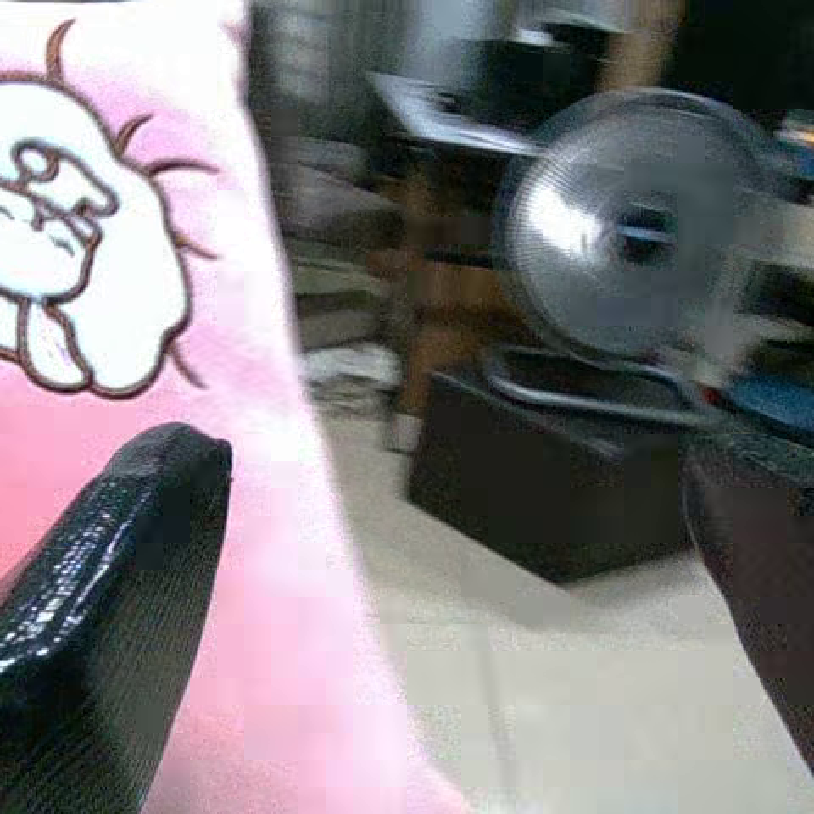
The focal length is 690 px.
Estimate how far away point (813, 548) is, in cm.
7.4
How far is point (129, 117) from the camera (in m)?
0.178
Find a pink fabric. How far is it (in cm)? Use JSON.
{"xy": [24, 351], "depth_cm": 16.8}
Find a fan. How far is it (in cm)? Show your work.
Position in the image: (619, 221)
Endpoints: (495, 220), (742, 282)
Apparent size = √((742 - 495)² + (282 - 220)²) = 255 px
Physical size ≈ 40.7 cm
Distance from the camera = focal length · physical size / apparent size = 690 · 40.7 / 255 = 110.1 cm
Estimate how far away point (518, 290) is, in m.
1.136
